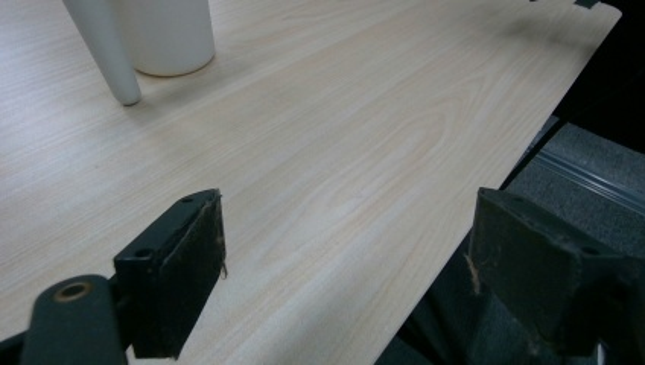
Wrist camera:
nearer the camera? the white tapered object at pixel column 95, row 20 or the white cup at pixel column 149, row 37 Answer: In the depth comparison of the white tapered object at pixel column 95, row 20 and the white cup at pixel column 149, row 37, the closer one is the white tapered object.
